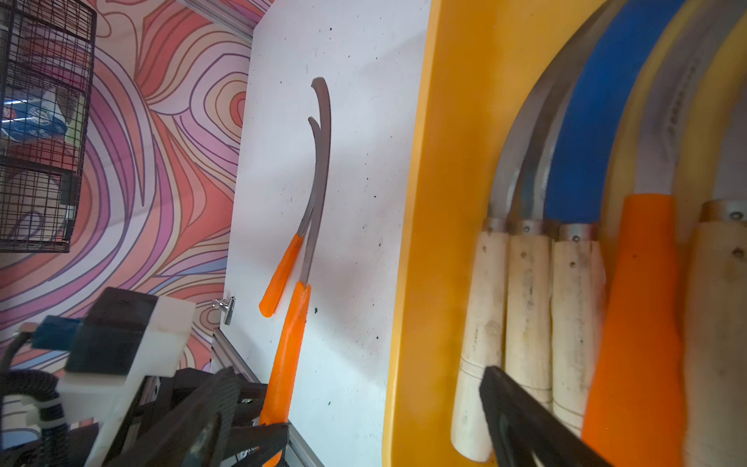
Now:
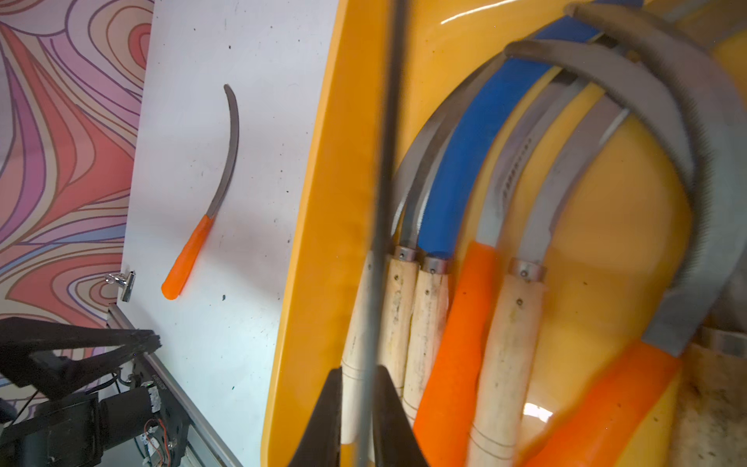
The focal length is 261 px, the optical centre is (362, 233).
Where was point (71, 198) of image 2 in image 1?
[189, 237]
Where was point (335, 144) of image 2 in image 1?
[439, 120]
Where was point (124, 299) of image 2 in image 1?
[226, 322]
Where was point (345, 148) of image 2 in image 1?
[448, 124]
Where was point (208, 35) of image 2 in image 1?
[293, 83]
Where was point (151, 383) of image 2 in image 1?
[250, 400]
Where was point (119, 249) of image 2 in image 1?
[222, 279]
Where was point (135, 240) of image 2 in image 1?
[234, 269]
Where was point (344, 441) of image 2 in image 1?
[476, 458]
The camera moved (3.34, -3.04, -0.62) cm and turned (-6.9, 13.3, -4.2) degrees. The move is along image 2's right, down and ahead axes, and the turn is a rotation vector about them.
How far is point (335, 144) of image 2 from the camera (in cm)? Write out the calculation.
Match in image 1: (439, 120)
Lens distortion: small
Corrected for the turn = (439, 120) rotated by (6.9, -13.3, 4.2) degrees = (388, 91)
Shift in x = 388 - 335 = 53 px
Pixels from centre = 388 - 362 = 26 px
Depth = (focal length · move right - pixels from centre · move ahead) / shift = (261 · 3.34 - 26 · (-0.62)) / 53 = (871.74 - (-16.12)) / 53 = 887.86 / 53 = 16.8 cm
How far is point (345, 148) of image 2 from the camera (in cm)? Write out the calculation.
Match in image 1: (448, 124)
Lens distortion: small
Corrected for the turn = (448, 124) rotated by (6.9, -13.3, 4.2) degrees = (396, 96)
Shift in y = 96 - 148 = -52 px
Pixels from centre = 96 - 233 = -137 px
Depth = (focal length · move down - pixels from centre · move ahead) / shift = (261 · (-3.04) - (-137) · (-0.62)) / (-52) = (-793.44 - 84.94) / (-52) = -878.38 / (-52) = 16.9 cm
